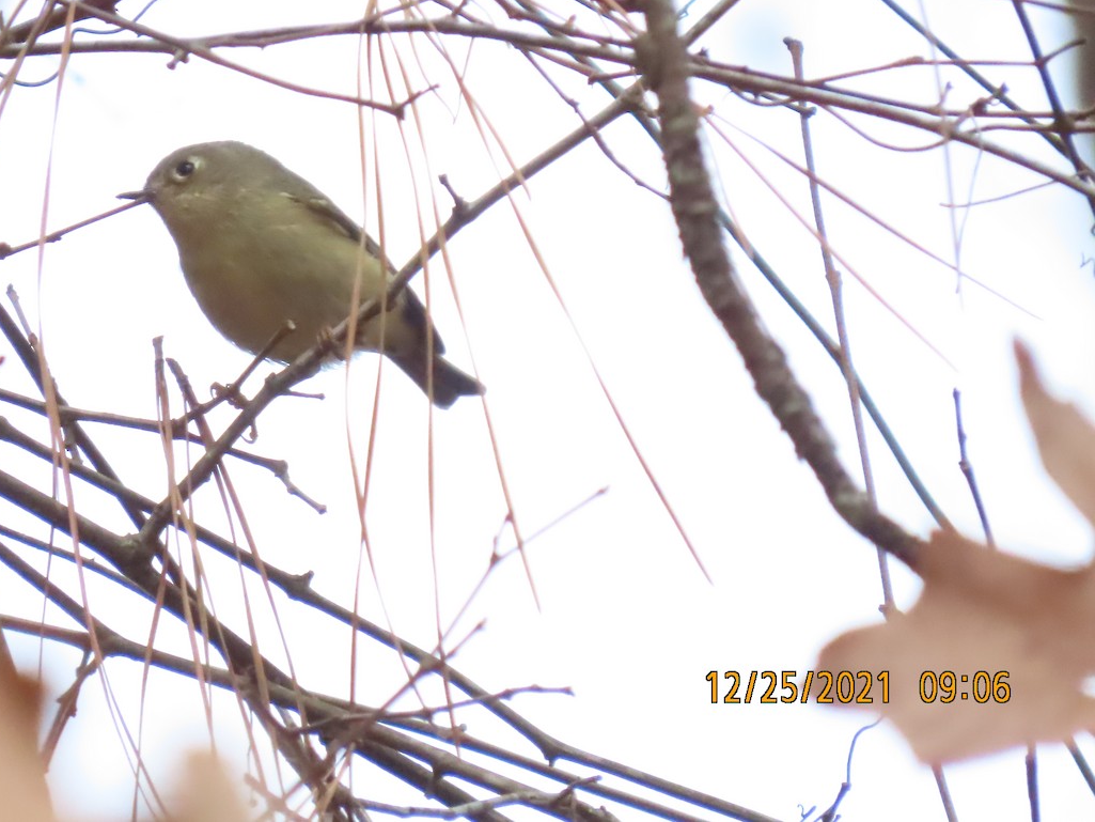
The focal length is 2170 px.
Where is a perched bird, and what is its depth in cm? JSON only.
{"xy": [286, 262], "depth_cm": 49.7}
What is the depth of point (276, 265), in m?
0.50
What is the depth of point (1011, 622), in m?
0.22
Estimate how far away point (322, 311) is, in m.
0.50
